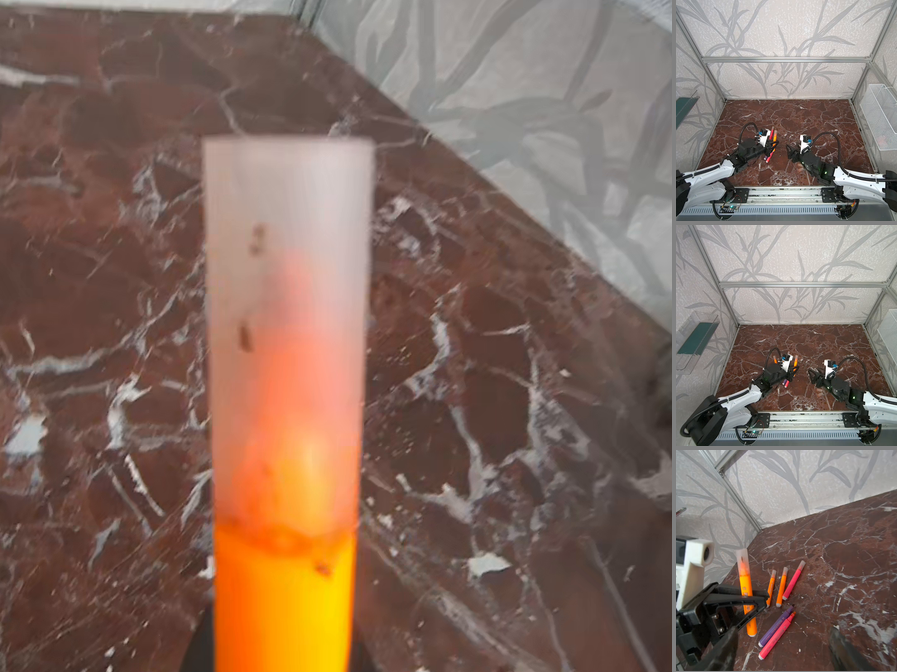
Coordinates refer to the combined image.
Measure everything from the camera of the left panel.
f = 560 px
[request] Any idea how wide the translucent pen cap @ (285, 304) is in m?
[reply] 0.015
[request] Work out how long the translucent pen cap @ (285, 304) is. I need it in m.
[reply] 0.033
